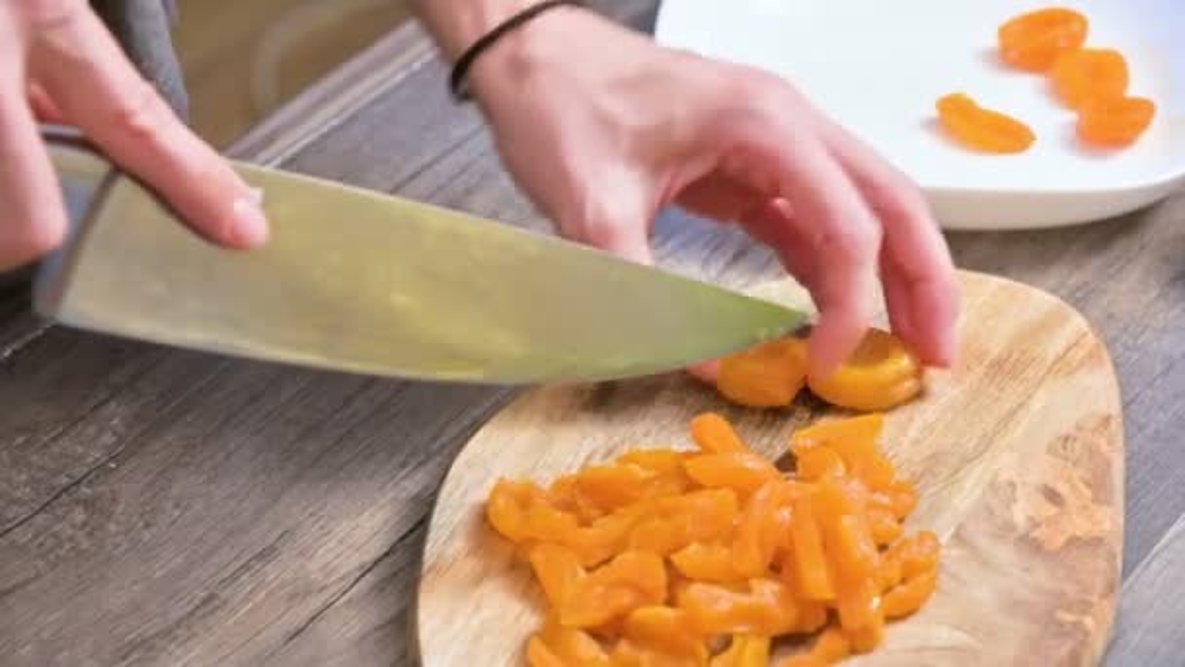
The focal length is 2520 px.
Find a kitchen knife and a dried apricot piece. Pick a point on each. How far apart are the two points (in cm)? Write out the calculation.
Kitchen knife: at (379, 285), depth: about 65.6 cm
Dried apricot piece: at (872, 375), depth: about 71.8 cm
Offset in the image plane: about 13.8 cm
Depth offset = 71.8 - 65.6 = 6.2 cm
Straight-line distance = sqrt(offset in the image plane^2 + depth offset^2) = sqrt(13.8^2 + 6.2^2) = 15.1 cm
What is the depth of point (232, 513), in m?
0.717
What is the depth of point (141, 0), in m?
0.819
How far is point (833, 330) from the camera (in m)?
0.703
